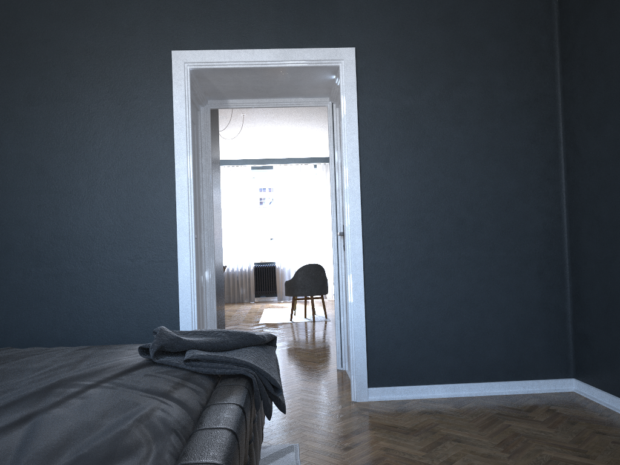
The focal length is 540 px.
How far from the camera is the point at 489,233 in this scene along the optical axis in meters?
3.51

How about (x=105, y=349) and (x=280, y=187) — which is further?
(x=280, y=187)

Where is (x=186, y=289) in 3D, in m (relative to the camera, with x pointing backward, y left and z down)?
(-3.38, 0.78, 0.30)

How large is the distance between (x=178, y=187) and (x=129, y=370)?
193 centimetres

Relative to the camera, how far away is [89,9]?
3.43 meters

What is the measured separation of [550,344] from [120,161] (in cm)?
302

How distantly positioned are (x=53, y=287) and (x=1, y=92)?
1.27 metres

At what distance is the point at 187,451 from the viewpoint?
3.63 feet

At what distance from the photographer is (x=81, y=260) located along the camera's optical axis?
133 inches

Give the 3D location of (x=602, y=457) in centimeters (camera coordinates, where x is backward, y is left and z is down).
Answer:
(-240, -131, 97)

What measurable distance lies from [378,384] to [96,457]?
103 inches

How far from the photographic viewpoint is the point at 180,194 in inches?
134

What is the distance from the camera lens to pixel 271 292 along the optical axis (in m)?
10.9

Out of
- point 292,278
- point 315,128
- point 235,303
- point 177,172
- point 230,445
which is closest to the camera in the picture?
point 230,445

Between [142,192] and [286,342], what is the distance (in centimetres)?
289

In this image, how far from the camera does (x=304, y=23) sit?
349 cm

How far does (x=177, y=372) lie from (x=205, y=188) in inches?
110

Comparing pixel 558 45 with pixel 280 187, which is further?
pixel 280 187

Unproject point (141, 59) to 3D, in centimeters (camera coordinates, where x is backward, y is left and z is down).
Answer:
(-344, 108, -117)

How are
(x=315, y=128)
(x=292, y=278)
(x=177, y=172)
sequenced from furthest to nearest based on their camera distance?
(x=315, y=128)
(x=292, y=278)
(x=177, y=172)

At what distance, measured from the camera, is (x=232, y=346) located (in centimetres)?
201

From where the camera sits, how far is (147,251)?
3.41 metres

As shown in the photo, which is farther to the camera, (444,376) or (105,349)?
(444,376)
